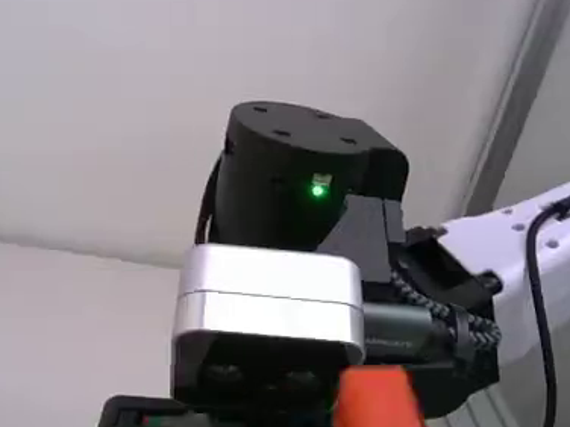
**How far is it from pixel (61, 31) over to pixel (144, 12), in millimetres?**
121 millimetres

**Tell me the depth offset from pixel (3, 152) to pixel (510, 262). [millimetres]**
-614 millimetres

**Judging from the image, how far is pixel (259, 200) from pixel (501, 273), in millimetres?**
131 millimetres

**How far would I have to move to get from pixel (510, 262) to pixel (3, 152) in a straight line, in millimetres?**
823 millimetres

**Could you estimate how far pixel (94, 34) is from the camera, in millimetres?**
829 millimetres

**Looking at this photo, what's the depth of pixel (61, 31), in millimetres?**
826 millimetres

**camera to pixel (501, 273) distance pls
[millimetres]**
278 millimetres

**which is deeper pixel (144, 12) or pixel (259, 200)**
Pixel (144, 12)

